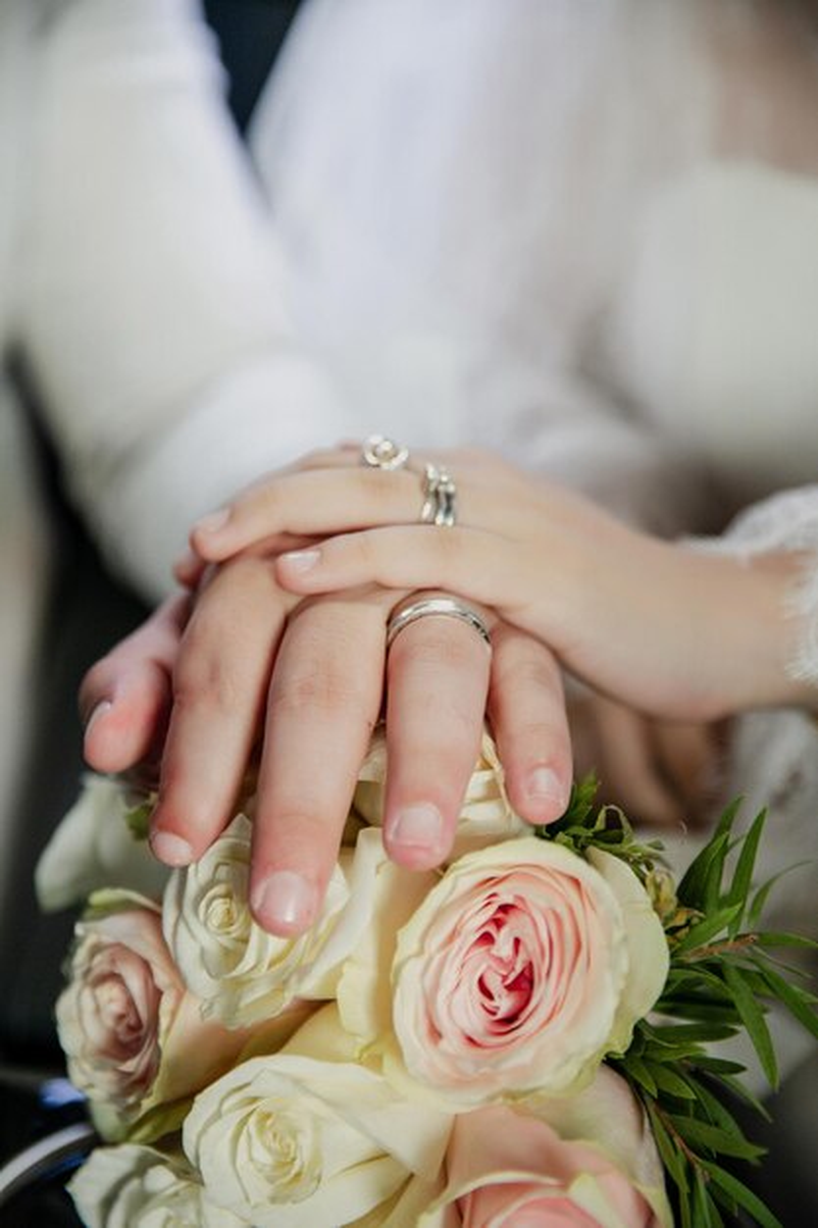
Before the grasp: does the rose at pixel x=522, y=973 fit within a 13 cm grip aperture?
A: No
B: Yes
B: Yes
What's the span of the wedding ring at pixel x=438, y=613 along its longest direction?
A: 4.4 cm
B: 2.1 cm
C: 8.9 cm
B: 2.1 cm
How much distance separates the camera from the wedding ring at pixel x=438, y=613?
A: 9.6 cm
B: 20.4 cm
C: 43.3 cm
D: 4.5 cm
C: 43.3 cm
Say the depth of the rose at pixel x=522, y=973.
A: 50.1 cm
B: 35.2 cm
C: 71.1 cm
D: 101.1 cm
B: 35.2 cm
how far is it the rose at pixel x=522, y=973 to the wedding ring at pixel x=438, y=613
A: 10.6 cm
B: 18.2 cm
A: 10.6 cm
